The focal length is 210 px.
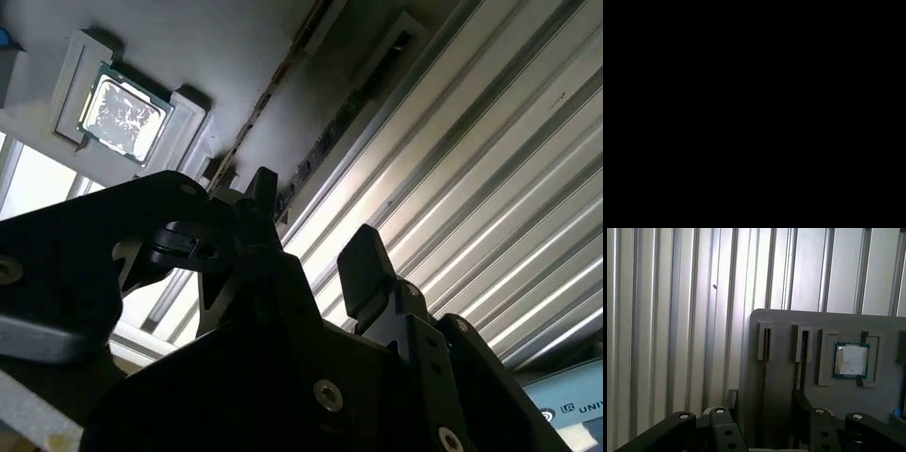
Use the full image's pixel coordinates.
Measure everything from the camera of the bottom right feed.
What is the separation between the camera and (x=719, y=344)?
22.0 cm

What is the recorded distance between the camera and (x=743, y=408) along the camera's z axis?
22.2 cm

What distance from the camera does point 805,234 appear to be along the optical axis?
0.700 ft

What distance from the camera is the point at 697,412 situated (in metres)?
0.226

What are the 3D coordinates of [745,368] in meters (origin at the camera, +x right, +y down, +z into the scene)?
(-0.013, 0.031, 0.224)

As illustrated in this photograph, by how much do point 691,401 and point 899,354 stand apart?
0.229 meters

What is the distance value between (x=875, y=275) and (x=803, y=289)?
78 mm

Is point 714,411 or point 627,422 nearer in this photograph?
point 714,411

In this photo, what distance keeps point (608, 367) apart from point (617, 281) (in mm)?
93

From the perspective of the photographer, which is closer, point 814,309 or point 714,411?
point 714,411

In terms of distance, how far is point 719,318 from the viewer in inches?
8.57

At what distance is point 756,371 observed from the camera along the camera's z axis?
216mm

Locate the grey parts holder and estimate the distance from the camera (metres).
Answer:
[784, 324], 0.212 metres

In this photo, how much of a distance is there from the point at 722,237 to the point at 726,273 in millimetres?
36

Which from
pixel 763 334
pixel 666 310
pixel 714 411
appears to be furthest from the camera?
pixel 666 310

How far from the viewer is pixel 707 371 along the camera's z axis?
0.223m

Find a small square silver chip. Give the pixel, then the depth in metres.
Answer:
(851, 360), 0.207 metres

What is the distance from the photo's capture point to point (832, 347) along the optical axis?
8.18 inches

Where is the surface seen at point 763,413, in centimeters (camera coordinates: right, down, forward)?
(0.7, 7.9, 22.0)

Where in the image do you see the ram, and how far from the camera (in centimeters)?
(765, 363), 20.7 centimeters
